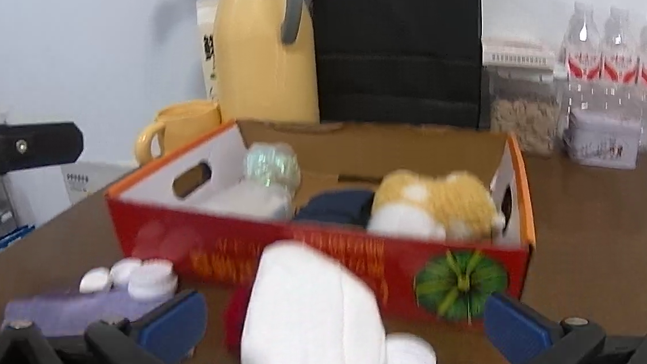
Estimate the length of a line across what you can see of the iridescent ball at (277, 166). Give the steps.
Physical span ≈ 6.3 cm
Endpoints: (247, 152), (300, 177)
Span in the image = √((300 − 247)² + (177 − 152)²) = 59 px
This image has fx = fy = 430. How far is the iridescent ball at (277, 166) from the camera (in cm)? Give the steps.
Depth = focal length × physical span ÷ span in the image = 430 × 6.3 ÷ 59 = 45.9 cm
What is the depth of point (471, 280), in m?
0.25
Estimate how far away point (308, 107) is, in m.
0.57
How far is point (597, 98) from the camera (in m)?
0.57
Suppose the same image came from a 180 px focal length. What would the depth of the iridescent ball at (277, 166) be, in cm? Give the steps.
Depth = focal length × physical span ÷ span in the image = 180 × 6.3 ÷ 59 = 19.2 cm
